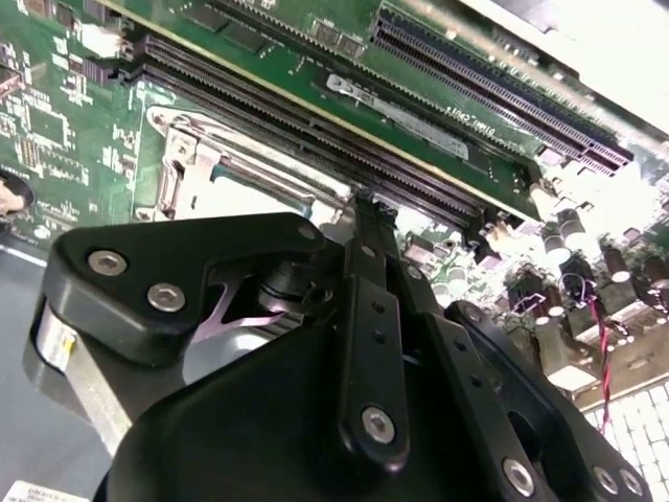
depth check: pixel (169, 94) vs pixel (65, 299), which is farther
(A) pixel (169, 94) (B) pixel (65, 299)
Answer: (A) pixel (169, 94)
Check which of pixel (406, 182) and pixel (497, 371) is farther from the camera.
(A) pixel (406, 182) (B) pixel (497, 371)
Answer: (A) pixel (406, 182)
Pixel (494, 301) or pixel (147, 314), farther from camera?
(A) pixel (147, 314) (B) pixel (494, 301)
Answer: (B) pixel (494, 301)
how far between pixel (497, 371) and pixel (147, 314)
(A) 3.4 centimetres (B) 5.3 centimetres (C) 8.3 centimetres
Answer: (C) 8.3 centimetres
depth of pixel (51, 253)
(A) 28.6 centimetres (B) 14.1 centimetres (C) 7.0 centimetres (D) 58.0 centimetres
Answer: (C) 7.0 centimetres
